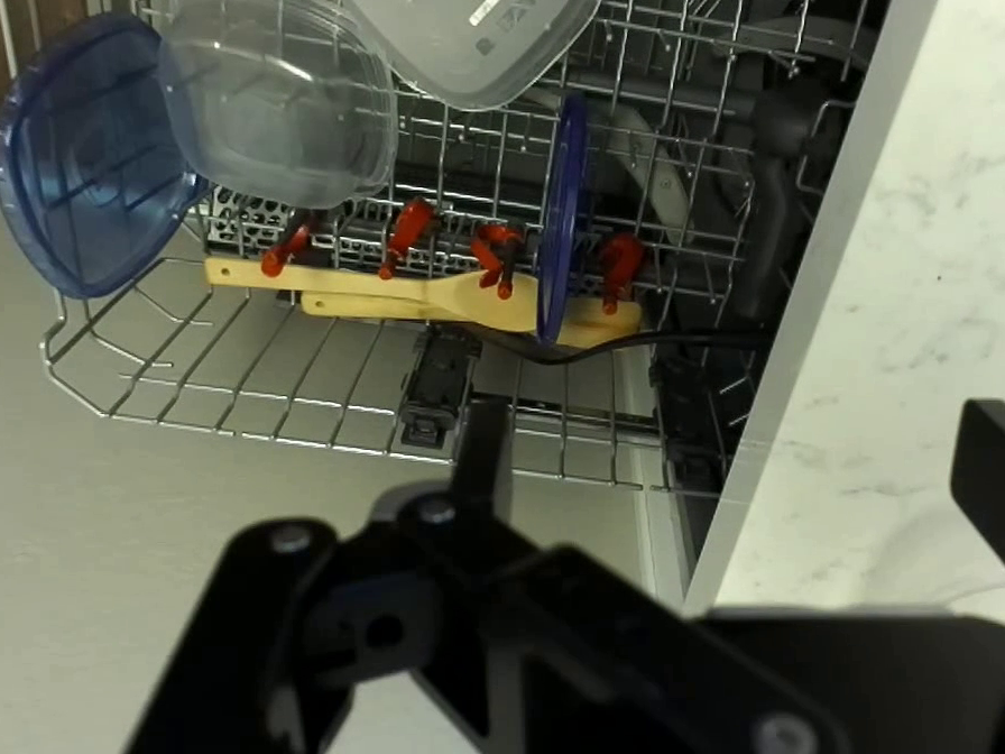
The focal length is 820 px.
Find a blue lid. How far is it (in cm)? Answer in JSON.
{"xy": [98, 183], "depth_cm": 57.7}
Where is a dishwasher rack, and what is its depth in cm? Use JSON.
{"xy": [182, 353], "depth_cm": 68.5}
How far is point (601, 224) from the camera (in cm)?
71.3
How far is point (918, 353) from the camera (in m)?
0.325
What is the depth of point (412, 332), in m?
0.752
